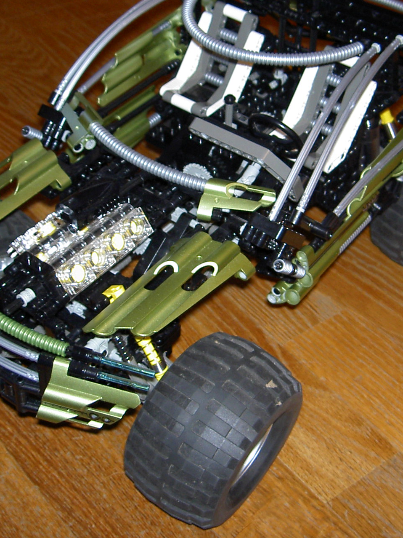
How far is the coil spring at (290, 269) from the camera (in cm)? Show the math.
Edge pixels: (272, 263), (305, 274)
Real size ~ 1.9 cm
Size in pixels = sqrt((305 - 272)**2 + (274 - 263)**2) = 35 px
Focal length ~ 970 px
Depth = focal length * real size / size in pixels = 970 * 1.9 / 35 = 52.7 cm
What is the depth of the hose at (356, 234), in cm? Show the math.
Edge pixels: (370, 214), (339, 253)
Real size ~ 2.9 cm
Size in pixels = sqrt((370 - 339)**2 + (253 - 214)**2) = 50 px
Depth = focal length * real size / size in pixels = 970 * 2.9 / 50 = 56.3 cm
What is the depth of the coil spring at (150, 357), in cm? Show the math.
Edge pixels: (136, 337), (159, 380)
Real size ~ 2.4 cm
Size in pixels = sqrt((159 - 136)**2 + (380 - 337)**2) = 49 px
Depth = focal length * real size / size in pixels = 970 * 2.4 / 49 = 47.5 cm
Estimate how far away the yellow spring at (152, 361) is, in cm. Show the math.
Edge pixels: (137, 337), (160, 379)
Real size ~ 2.4 cm
Size in pixels = sqrt((160 - 137)**2 + (379 - 337)**2) = 48 px
Depth = focal length * real size / size in pixels = 970 * 2.4 / 48 = 48.5 cm
